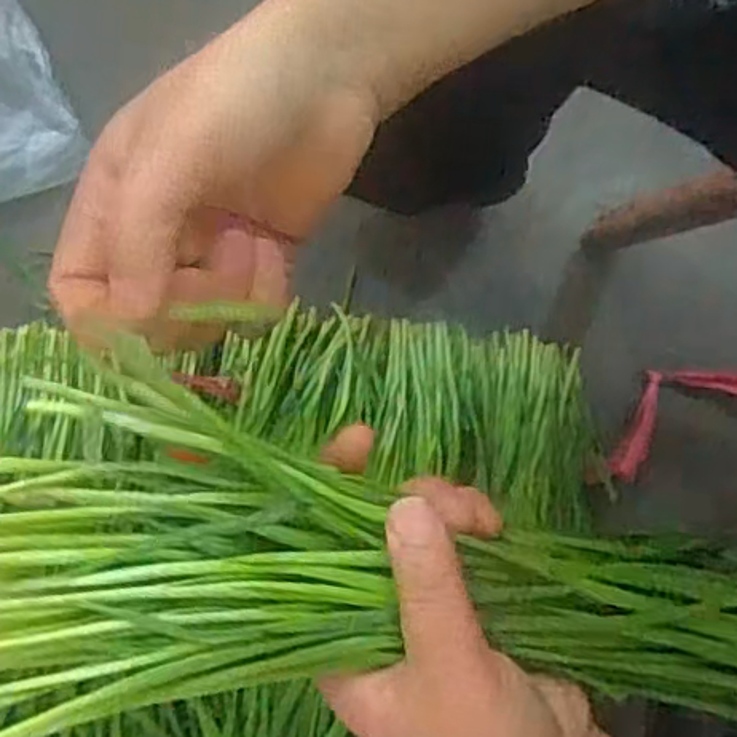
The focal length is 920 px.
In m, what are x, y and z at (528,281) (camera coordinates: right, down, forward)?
(0.145, -0.084, 0.866)

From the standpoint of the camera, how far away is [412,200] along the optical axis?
0.711 metres

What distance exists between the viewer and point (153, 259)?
25.1 cm

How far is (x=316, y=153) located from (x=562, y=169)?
54.9cm

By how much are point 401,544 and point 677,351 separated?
57.9 cm

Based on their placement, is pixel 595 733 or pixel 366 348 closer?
pixel 595 733

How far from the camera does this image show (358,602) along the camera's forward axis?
0.287 meters

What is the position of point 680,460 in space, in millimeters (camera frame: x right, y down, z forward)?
(260, 74, 814)

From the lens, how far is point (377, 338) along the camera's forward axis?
743mm

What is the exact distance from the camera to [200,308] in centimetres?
26.0

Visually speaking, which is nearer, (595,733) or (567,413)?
(595,733)

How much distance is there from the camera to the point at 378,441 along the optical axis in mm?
698

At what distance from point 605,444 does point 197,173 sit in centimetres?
56.3

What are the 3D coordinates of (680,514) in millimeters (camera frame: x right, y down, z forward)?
(258, 118, 812)

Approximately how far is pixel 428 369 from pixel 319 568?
435 mm

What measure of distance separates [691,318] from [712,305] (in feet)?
0.070

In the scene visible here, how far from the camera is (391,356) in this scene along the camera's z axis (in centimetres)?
70.9

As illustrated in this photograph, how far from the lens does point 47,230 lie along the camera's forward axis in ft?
2.600

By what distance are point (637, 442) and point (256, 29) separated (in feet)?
1.940

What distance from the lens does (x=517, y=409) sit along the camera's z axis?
28.12 inches
